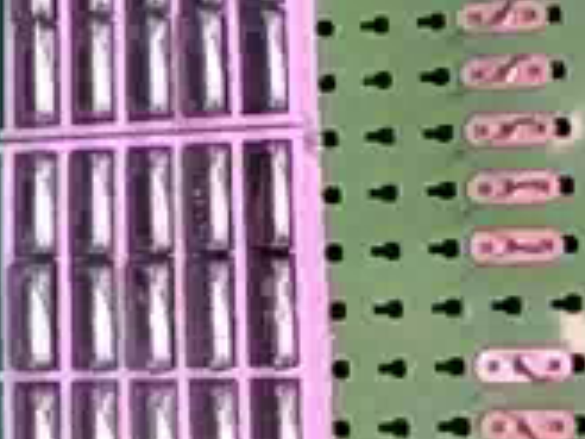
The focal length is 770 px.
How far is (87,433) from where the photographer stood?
1.777ft

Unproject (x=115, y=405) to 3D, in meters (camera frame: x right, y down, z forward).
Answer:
(-0.120, 0.125, 0.540)

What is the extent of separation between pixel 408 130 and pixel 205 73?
21.4 centimetres

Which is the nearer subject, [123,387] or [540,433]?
[123,387]

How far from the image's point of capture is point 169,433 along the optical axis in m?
0.534

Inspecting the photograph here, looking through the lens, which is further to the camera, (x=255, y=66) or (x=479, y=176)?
(x=479, y=176)

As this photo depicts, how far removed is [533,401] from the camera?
25.80 inches

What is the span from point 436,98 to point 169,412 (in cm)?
34.1

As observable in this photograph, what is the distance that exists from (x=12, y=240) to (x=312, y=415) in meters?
0.244

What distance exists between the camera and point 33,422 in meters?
0.546

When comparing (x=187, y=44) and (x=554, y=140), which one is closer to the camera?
(x=187, y=44)

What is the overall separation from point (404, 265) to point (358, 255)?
0.041m

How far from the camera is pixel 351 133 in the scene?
0.675m

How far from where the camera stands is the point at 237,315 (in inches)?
20.79

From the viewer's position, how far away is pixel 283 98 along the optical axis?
527 mm

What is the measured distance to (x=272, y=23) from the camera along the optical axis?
52.7cm

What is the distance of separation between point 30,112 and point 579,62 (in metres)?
0.451

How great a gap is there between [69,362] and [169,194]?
134 mm

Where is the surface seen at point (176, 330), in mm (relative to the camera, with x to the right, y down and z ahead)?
(-78, 74, 533)

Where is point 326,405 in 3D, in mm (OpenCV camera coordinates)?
(28, 150, 646)

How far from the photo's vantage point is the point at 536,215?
65.5 cm
